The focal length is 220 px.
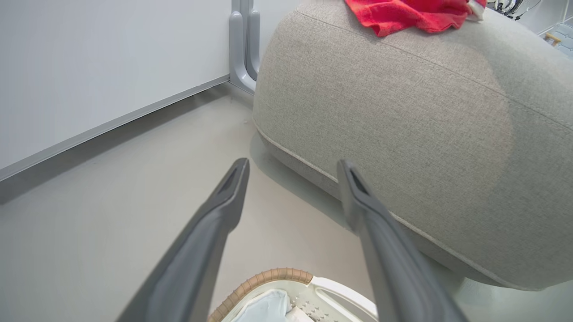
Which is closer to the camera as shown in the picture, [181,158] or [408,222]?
[408,222]

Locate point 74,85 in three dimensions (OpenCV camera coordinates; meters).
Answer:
(-0.348, -0.112, 0.338)

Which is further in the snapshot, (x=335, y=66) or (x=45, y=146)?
(x=45, y=146)

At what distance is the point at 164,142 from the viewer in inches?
19.69

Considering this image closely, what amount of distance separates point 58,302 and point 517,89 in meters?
0.626

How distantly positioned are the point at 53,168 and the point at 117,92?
19.7 cm

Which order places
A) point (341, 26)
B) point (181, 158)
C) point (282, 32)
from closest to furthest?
point (341, 26) → point (282, 32) → point (181, 158)

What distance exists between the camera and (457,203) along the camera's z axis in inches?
10.73

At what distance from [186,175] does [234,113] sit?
245 mm

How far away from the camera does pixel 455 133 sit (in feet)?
0.791

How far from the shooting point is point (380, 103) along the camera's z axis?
0.269 m

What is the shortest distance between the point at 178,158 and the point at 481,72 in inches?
20.73

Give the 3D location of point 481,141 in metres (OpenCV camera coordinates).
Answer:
(0.214, -0.013, 0.233)

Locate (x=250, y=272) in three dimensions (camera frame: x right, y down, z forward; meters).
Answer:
(-0.059, 0.192, 0.347)

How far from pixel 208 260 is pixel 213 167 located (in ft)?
1.434

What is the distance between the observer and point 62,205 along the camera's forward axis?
1.170 ft

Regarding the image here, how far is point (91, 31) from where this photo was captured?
32.2 centimetres

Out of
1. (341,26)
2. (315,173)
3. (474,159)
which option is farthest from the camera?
(315,173)

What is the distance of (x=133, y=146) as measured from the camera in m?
0.475

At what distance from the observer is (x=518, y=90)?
0.223 metres

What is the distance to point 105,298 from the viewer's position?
0.939 ft

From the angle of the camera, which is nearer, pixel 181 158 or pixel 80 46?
pixel 80 46

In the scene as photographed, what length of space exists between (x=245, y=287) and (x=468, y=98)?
0.307 meters
